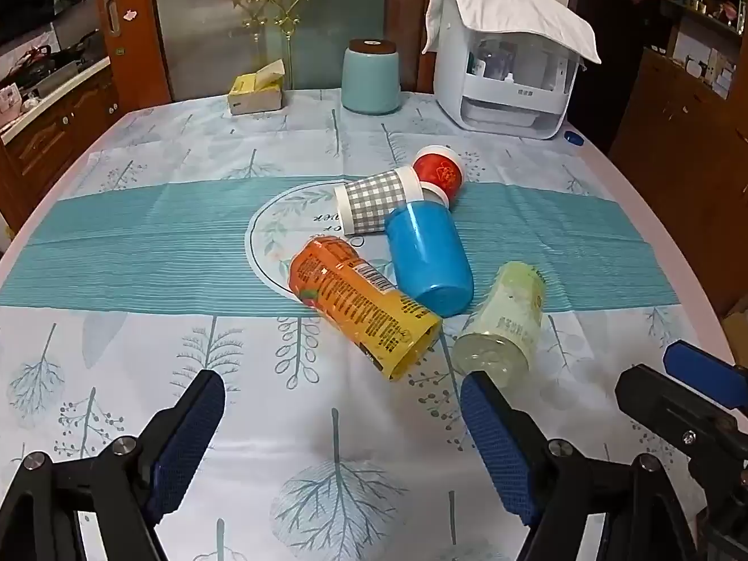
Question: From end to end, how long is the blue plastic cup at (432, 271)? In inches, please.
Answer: 4.4 inches.

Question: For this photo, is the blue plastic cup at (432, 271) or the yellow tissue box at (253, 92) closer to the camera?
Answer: The blue plastic cup.

